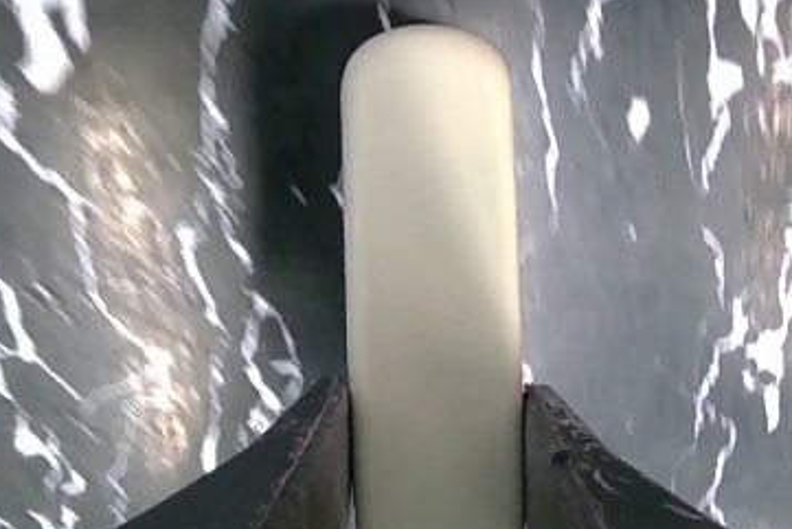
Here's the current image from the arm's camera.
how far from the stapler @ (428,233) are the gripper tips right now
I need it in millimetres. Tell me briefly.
My estimate: 31 millimetres.
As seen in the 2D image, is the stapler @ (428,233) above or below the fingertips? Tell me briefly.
The stapler @ (428,233) appears above the fingertips in the 2D image.
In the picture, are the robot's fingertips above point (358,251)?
No.
